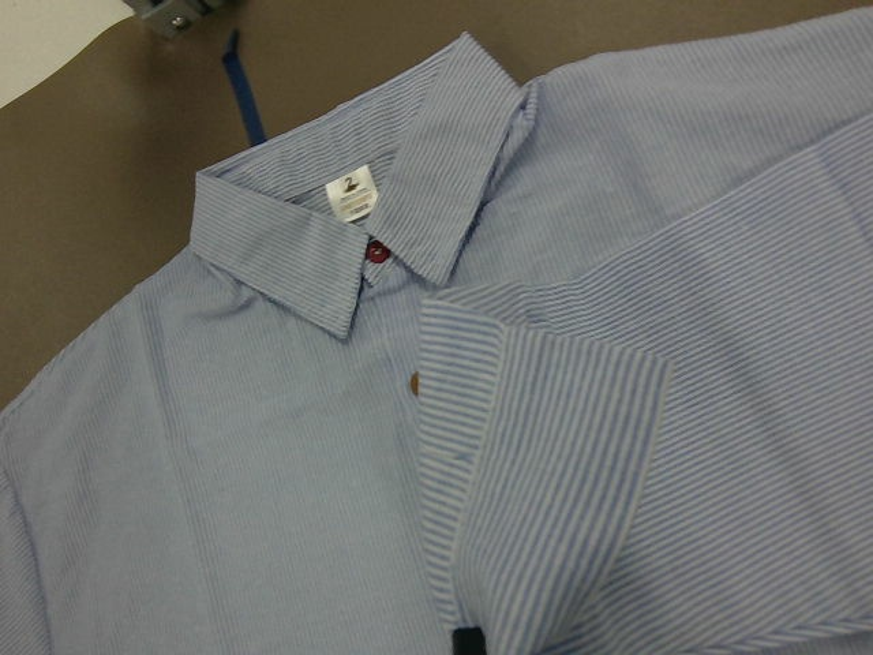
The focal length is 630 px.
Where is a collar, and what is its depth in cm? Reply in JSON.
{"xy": [444, 112], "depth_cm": 30.5}
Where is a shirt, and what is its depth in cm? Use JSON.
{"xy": [619, 287], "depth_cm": 27.8}
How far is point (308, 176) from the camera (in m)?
0.335
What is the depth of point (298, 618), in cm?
30.2
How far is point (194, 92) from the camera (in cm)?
36.5
